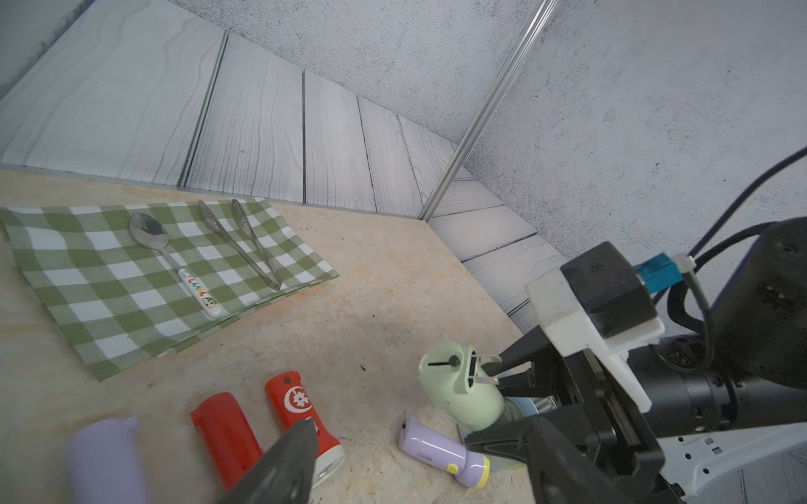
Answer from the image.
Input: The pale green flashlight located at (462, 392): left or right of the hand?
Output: The answer is right.
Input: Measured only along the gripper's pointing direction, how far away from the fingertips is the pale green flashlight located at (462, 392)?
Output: 0.065 meters more.
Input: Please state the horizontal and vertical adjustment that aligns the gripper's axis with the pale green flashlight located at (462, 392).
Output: Go 0.031 meters right and 0.060 meters down.
